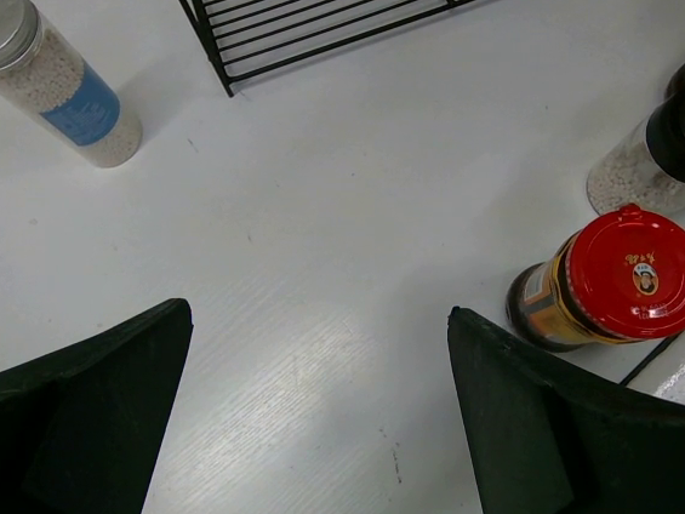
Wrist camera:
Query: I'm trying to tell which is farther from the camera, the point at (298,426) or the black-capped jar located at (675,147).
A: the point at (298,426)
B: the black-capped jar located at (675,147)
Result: A
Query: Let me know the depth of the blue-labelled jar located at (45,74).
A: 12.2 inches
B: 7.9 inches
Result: A
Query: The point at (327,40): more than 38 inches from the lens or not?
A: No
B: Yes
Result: A
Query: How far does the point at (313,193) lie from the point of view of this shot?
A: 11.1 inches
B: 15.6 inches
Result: B
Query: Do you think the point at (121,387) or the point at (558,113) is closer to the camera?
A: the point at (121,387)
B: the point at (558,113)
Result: A
